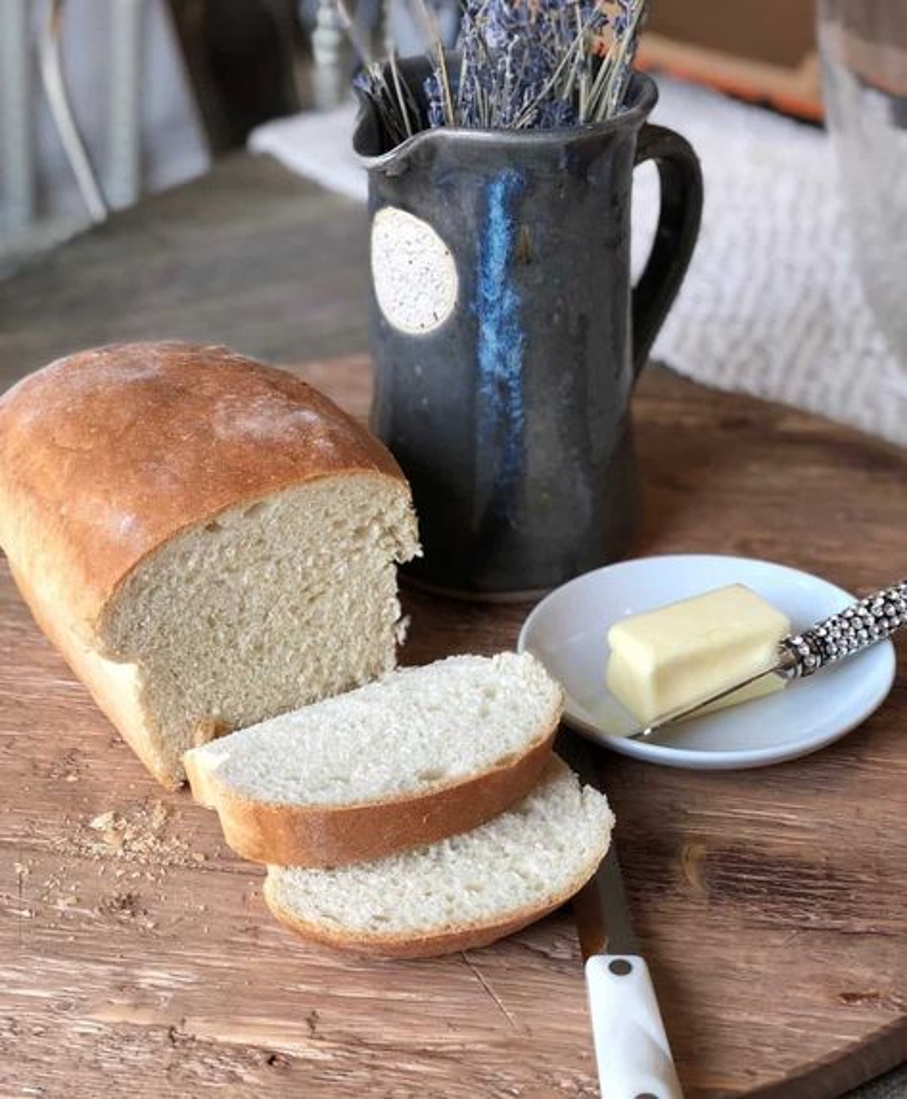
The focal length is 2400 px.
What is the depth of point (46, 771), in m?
0.76
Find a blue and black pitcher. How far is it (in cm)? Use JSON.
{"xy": [520, 334], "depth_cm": 80.1}
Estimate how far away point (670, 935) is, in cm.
69.9
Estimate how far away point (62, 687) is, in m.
0.81
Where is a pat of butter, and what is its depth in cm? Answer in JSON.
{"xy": [695, 653], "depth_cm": 75.8}
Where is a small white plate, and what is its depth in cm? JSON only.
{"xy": [721, 731], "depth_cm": 77.3}
